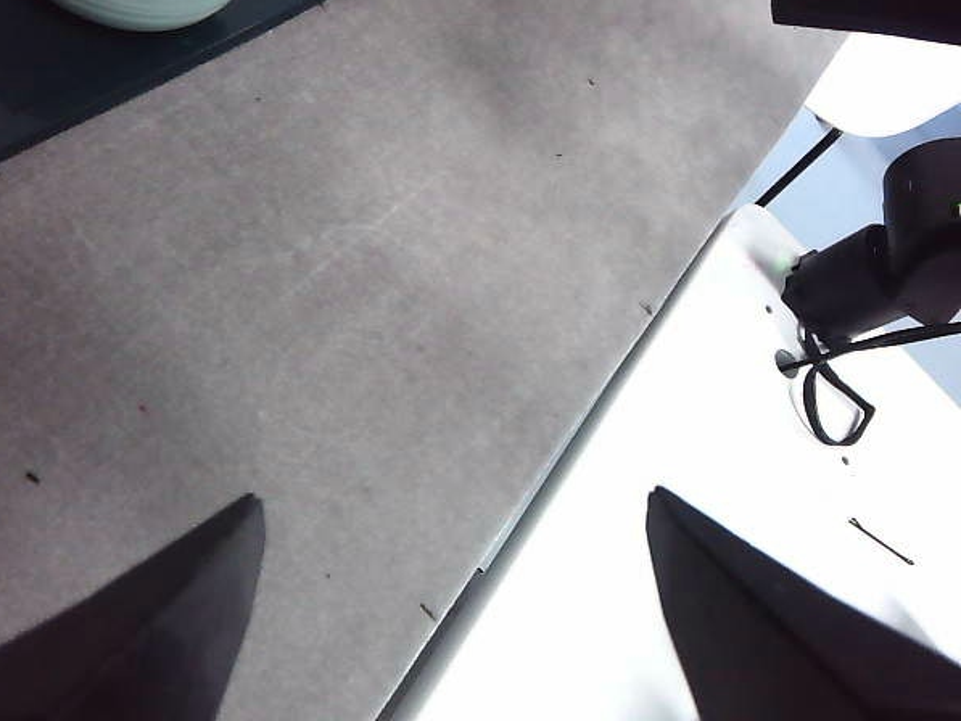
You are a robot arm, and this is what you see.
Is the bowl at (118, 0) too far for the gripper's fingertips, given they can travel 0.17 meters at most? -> Yes
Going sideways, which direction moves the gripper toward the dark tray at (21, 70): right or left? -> Left
